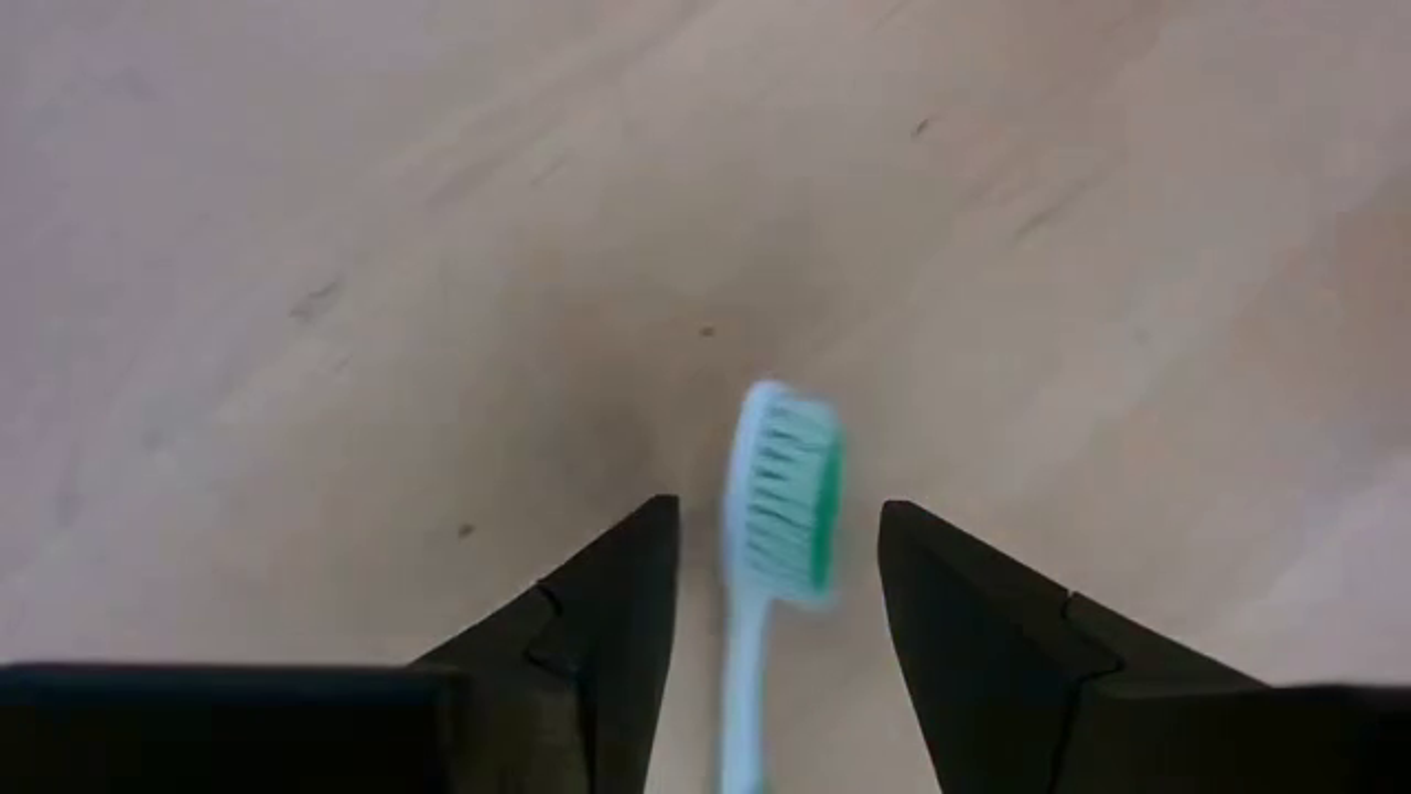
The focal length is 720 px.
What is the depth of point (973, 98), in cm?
11.5
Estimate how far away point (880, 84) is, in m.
0.11
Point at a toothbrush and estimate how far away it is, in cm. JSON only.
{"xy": [785, 455], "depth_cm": 11.1}
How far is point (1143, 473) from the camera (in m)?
0.13
